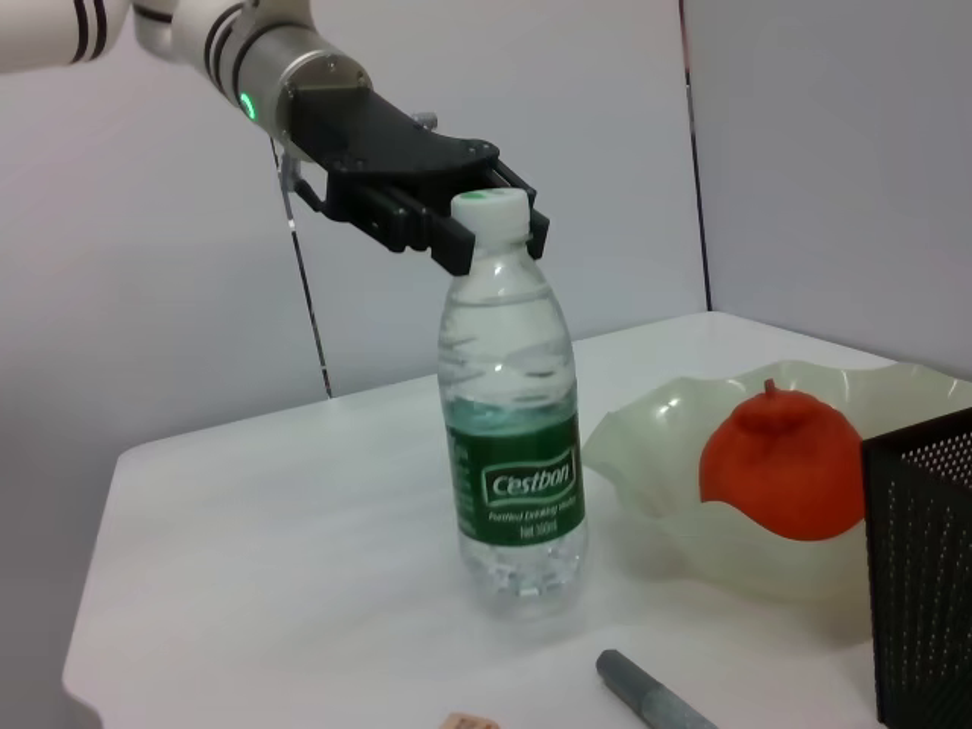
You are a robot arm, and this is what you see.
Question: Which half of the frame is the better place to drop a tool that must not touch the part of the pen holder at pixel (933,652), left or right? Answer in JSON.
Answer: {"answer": "left"}

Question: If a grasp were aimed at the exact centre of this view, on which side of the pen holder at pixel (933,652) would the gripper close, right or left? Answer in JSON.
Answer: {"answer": "left"}

